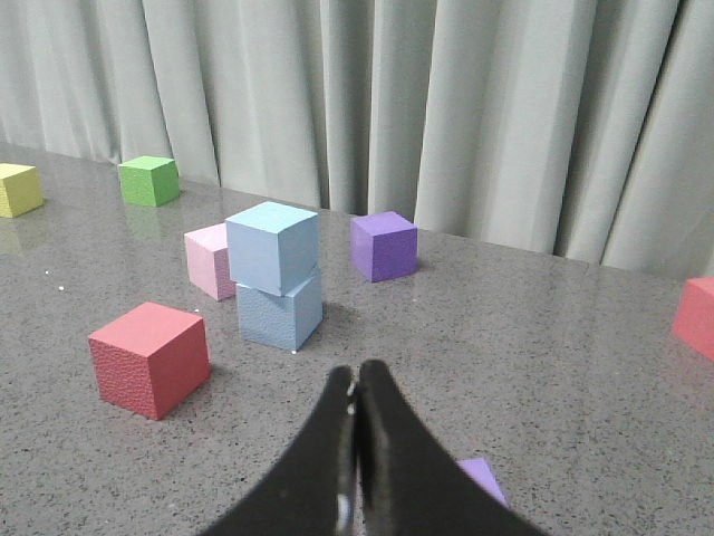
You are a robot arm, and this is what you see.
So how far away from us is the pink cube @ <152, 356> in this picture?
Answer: 406 mm
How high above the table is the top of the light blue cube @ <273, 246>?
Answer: 121 mm
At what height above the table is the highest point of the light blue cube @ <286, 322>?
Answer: 53 mm
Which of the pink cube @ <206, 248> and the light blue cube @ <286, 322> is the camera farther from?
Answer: The pink cube
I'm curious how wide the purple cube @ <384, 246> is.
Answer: 77 mm
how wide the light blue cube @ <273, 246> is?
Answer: 80 mm
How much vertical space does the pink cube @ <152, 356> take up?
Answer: 60 mm
